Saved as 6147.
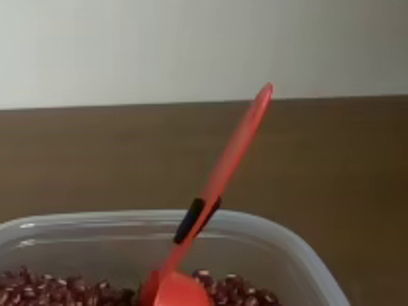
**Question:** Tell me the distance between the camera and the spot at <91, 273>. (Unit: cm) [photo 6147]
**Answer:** 31.2 centimetres

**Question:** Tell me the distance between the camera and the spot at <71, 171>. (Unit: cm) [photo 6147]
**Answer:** 50.2 centimetres

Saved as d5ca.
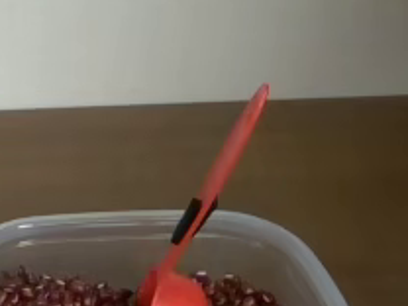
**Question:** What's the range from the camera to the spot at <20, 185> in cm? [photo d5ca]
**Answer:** 47.7 centimetres

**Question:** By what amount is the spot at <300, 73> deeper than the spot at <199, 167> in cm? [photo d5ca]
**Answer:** 13.9 centimetres

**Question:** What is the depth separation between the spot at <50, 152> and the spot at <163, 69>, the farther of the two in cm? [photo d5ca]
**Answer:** 9.6 centimetres

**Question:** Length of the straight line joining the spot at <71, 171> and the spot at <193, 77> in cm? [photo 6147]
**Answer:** 18.6 centimetres

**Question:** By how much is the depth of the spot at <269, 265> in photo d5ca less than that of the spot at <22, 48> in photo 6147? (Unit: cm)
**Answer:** 26.5 centimetres

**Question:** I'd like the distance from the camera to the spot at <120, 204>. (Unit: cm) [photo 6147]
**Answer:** 46.6 centimetres

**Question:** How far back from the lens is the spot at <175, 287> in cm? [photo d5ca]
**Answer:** 27.9 centimetres

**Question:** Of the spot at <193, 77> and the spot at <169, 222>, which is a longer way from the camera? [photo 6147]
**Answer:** the spot at <193, 77>

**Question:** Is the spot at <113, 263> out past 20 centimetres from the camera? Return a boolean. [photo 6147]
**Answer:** true

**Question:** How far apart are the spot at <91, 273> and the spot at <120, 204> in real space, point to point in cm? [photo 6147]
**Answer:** 15.6 centimetres

